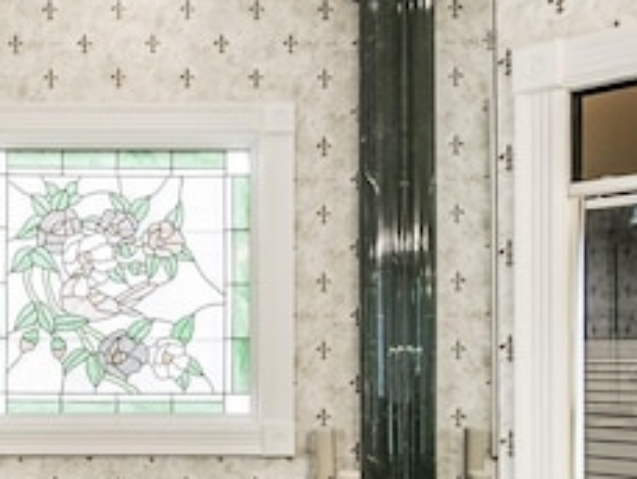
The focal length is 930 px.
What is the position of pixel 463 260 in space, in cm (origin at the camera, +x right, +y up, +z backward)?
(46, -8, -331)

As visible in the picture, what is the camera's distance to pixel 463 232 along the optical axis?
3.33 m

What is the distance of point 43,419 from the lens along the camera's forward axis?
130 inches

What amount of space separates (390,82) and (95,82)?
3.49 feet

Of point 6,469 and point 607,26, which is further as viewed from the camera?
point 6,469

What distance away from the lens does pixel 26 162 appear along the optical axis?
11.2 ft

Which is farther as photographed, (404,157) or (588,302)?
(404,157)

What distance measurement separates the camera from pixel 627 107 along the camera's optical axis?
2.56 m

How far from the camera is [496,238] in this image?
2.75 m

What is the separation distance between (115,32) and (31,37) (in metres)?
0.31

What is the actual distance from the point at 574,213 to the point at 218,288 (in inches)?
55.3

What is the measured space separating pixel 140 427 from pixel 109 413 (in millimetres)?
129

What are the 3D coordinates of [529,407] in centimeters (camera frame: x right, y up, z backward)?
(53, -45, -259)

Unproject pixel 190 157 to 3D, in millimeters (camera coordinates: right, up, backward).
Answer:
(-492, 310, -3573)

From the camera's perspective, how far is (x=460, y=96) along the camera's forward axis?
3.35 metres

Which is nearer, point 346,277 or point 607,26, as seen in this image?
point 607,26

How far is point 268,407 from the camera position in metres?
3.48

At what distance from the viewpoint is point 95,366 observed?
3.41 m

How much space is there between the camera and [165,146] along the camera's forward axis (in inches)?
138

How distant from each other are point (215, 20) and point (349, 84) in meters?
0.55

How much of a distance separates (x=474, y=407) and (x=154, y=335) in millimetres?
1155
